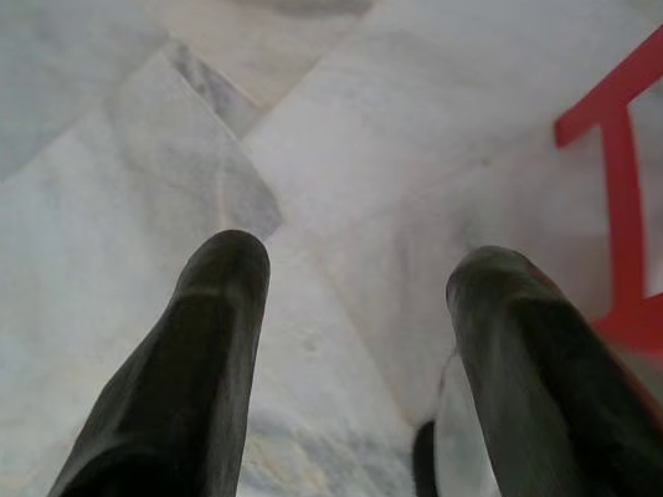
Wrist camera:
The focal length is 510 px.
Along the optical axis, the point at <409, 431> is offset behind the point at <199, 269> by 0.46 m.
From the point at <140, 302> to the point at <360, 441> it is 0.31 m.
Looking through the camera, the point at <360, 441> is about 0.55 m away.
